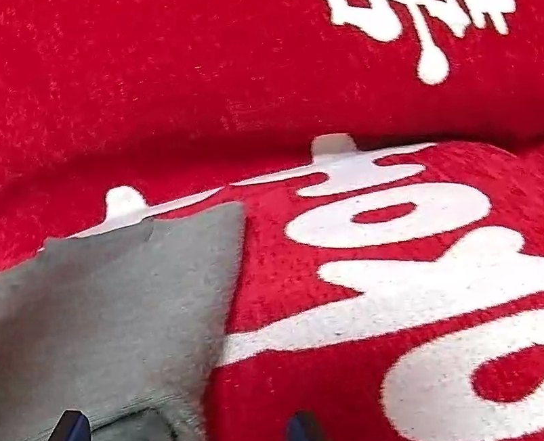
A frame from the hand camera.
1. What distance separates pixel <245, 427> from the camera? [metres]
approx. 0.149 m
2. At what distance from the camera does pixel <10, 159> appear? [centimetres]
approx. 32.2 cm
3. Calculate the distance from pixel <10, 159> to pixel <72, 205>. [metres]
approx. 0.076 m
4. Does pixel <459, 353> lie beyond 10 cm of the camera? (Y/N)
Y
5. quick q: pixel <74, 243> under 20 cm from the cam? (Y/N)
N
